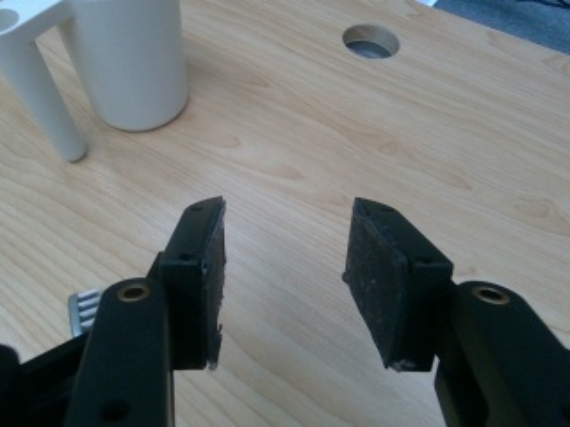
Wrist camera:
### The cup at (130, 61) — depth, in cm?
21 cm

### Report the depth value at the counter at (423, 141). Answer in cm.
28 cm

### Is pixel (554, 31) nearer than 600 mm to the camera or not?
no

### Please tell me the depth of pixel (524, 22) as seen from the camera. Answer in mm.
1446 mm

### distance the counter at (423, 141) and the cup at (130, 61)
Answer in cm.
20 cm

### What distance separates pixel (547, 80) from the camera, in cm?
33 cm

